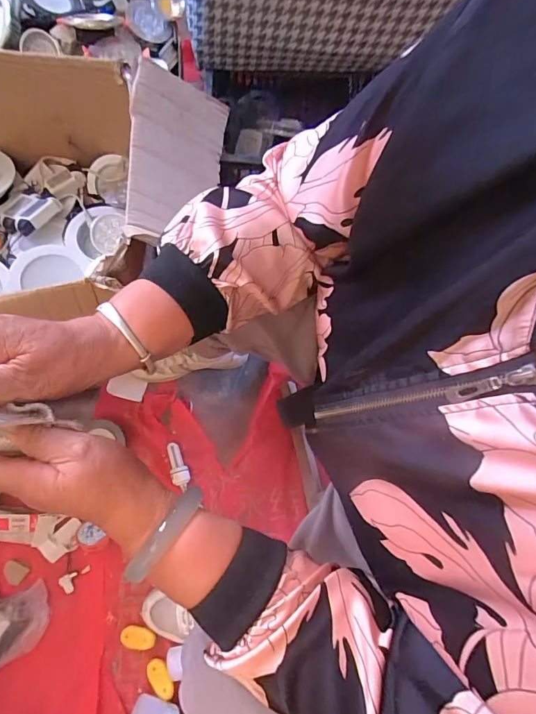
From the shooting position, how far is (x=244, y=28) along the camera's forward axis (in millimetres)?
664

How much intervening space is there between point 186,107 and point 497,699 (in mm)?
712

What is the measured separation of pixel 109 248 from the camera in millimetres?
672

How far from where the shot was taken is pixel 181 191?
591 millimetres

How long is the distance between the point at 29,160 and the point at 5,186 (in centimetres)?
8.9

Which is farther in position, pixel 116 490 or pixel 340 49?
pixel 340 49

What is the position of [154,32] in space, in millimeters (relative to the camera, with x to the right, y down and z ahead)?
(-215, -573, 746)

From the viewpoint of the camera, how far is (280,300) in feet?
1.170

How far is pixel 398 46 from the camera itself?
71.9cm

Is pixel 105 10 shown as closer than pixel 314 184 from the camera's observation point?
No

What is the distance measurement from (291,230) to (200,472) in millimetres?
561

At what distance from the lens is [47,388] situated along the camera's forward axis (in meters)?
0.237

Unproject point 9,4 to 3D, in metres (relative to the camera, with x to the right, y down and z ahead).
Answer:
(-0.436, -0.579, 0.660)

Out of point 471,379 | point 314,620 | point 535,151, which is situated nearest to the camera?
point 535,151

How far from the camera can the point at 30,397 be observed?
0.233 metres

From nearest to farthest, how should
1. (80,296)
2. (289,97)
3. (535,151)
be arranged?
1. (535,151)
2. (80,296)
3. (289,97)

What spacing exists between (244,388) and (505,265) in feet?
2.162

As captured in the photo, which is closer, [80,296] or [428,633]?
[428,633]

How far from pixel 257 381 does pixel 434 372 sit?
0.606 metres

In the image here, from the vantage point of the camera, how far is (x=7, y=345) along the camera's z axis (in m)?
0.229

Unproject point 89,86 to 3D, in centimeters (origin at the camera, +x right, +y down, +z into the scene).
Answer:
(-28.9, -41.9, 63.4)

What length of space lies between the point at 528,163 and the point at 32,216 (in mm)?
724

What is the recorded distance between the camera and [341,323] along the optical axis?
31.4 cm
